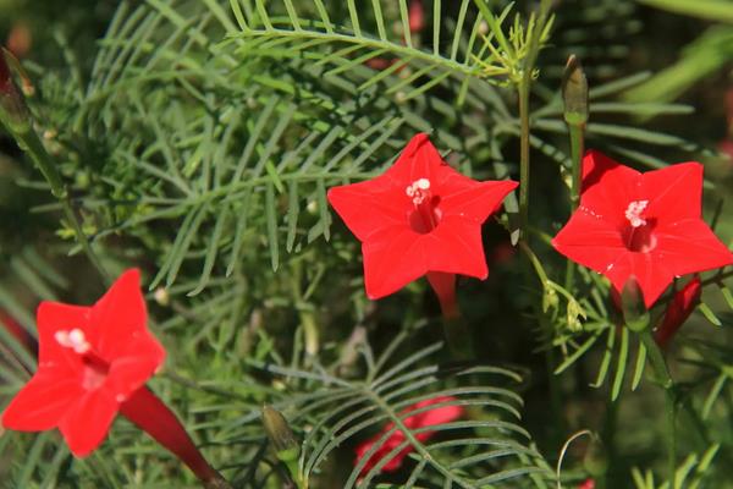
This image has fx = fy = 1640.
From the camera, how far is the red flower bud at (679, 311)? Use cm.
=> The camera sees the red flower bud at (679, 311) at a depth of 19.0 centimeters.
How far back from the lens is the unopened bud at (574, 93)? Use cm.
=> Looking through the camera, the unopened bud at (574, 93) is about 17.7 centimeters away.
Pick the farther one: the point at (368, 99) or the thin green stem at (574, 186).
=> Between the point at (368, 99) and the thin green stem at (574, 186), the more distant from the lens is the point at (368, 99).
